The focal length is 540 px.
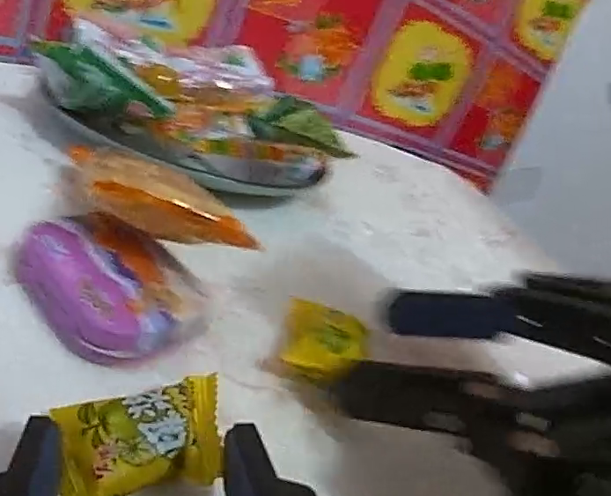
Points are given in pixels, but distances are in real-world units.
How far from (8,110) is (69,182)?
0.260ft

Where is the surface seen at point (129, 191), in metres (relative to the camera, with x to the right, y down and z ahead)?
(-0.048, -0.016, 0.142)

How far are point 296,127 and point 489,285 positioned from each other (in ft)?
0.525

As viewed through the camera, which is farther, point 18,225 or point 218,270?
point 218,270

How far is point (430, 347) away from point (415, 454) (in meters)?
0.071

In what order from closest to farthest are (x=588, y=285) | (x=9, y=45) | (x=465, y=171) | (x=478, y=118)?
(x=588, y=285)
(x=9, y=45)
(x=478, y=118)
(x=465, y=171)

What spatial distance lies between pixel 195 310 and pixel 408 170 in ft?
1.131

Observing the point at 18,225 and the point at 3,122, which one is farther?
the point at 3,122

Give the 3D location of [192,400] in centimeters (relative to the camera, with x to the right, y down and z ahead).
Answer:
(-2.6, 3.6, 12.0)

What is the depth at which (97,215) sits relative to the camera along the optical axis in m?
0.175

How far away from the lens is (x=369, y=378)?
0.520 feet

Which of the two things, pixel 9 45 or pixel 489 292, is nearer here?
pixel 489 292

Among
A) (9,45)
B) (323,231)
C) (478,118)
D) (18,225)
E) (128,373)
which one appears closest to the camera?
(128,373)

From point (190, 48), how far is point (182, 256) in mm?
209

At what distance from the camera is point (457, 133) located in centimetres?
60.1

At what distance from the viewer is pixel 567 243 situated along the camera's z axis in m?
0.915

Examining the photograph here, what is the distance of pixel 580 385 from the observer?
0.438ft

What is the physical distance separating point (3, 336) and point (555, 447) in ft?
0.487

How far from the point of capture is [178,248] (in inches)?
8.31

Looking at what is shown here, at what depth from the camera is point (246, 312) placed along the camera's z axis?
197mm

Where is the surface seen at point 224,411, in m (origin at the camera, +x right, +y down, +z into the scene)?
(-0.023, 0.048, 0.152)

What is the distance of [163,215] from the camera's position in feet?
0.481

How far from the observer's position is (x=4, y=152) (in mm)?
215
